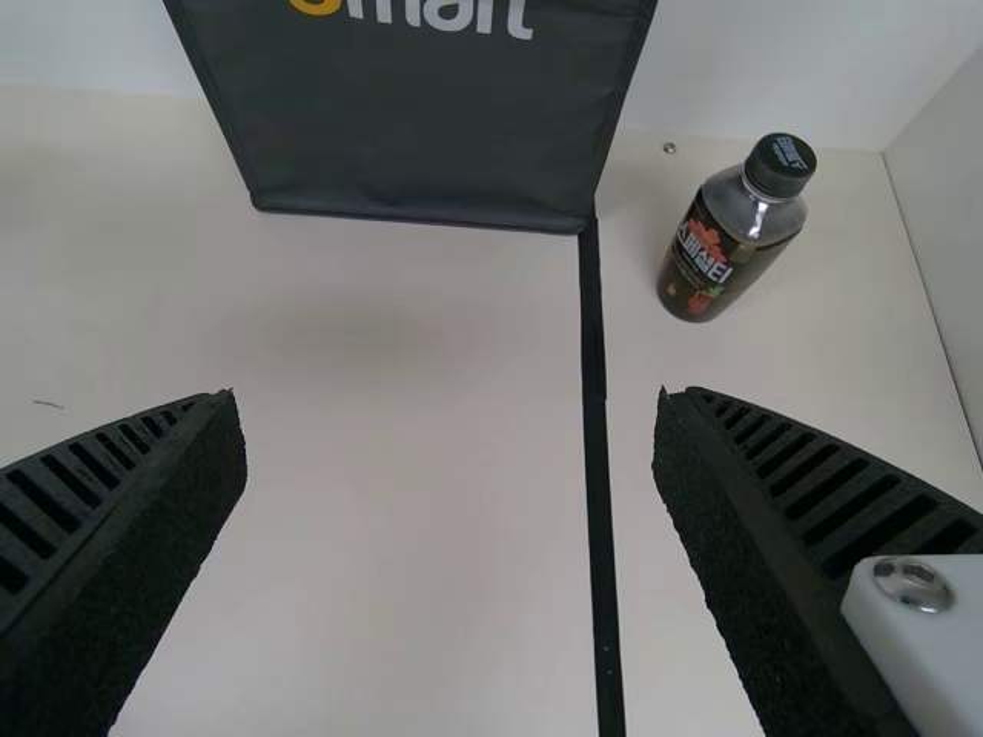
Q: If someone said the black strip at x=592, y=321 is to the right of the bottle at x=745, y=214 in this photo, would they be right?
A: No
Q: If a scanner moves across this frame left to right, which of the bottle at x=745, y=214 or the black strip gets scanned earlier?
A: The black strip
